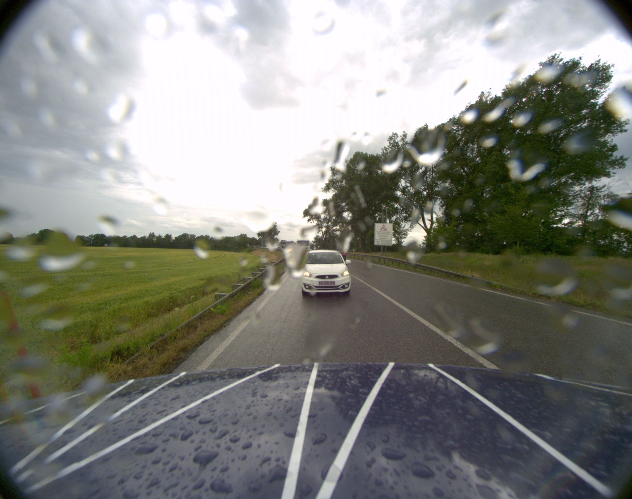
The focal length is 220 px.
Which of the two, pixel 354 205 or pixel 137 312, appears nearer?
pixel 137 312

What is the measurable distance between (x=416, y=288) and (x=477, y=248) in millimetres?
39772

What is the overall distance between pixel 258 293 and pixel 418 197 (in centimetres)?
4858

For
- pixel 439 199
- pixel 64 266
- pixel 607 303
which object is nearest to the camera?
pixel 607 303

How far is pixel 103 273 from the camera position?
68.2 feet

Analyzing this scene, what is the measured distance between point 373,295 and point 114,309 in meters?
9.17

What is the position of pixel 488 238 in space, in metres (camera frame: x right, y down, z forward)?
(28.00, -2.20, 36.31)

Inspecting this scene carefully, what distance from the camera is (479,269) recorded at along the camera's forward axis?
51.4 ft

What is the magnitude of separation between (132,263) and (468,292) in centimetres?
4127

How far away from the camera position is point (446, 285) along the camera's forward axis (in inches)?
370

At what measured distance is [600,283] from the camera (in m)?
10.2

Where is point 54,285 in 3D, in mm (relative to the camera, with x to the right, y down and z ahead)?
(-16129, 2086, 13614)

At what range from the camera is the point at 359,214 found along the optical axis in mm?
60327

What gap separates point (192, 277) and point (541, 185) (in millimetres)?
52383

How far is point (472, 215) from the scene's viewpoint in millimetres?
43514

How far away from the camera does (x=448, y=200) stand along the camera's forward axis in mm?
50563

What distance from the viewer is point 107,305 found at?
8.58m

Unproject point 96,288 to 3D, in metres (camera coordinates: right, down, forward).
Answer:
(-13.00, 2.13, 13.07)

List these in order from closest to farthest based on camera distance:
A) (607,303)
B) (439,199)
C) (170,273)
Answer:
(607,303)
(170,273)
(439,199)

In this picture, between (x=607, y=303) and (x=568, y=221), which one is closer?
(x=607, y=303)

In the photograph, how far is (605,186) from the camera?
33.8 metres

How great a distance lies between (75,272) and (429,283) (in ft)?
95.0

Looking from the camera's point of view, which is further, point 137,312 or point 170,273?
point 170,273
